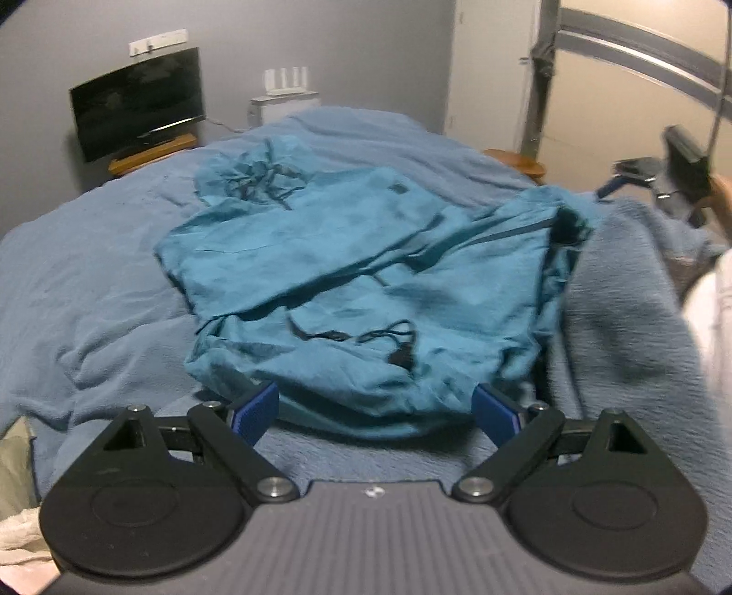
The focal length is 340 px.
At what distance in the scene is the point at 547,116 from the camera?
1.564 m

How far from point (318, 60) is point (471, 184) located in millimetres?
1879

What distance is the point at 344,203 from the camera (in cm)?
77.7

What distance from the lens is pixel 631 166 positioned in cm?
36.7

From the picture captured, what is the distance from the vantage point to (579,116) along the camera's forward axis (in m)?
1.391

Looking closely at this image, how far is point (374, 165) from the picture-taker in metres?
0.915

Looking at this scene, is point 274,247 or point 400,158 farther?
point 400,158

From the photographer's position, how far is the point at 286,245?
64.7 centimetres

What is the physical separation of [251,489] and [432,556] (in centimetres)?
3.9

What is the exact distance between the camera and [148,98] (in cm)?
135.4

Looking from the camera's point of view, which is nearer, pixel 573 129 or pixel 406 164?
pixel 406 164

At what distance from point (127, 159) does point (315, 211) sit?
1514mm

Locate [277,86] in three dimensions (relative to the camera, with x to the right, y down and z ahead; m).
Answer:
(-0.643, -1.484, 1.912)

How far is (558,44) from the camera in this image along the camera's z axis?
126.8 cm

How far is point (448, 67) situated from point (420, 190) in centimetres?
271.6

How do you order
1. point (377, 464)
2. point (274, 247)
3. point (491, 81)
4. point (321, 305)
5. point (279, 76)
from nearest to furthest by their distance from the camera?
1. point (377, 464)
2. point (321, 305)
3. point (274, 247)
4. point (279, 76)
5. point (491, 81)

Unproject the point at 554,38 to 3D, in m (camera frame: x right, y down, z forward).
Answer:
(1.016, -1.485, 1.251)
